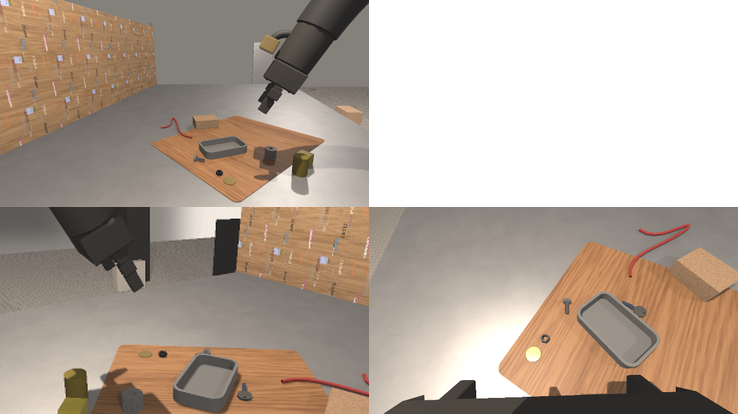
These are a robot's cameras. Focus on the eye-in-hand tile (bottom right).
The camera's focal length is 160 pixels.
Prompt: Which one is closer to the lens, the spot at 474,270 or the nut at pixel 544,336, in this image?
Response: the nut at pixel 544,336

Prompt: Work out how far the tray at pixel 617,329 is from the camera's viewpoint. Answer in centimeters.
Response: 25.8 cm

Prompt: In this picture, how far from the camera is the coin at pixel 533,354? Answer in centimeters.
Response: 25.0 cm

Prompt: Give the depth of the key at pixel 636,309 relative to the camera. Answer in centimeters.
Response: 27.2 cm

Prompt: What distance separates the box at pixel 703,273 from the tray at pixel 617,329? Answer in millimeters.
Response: 171 mm

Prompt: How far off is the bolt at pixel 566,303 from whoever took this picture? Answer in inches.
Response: 11.0 in

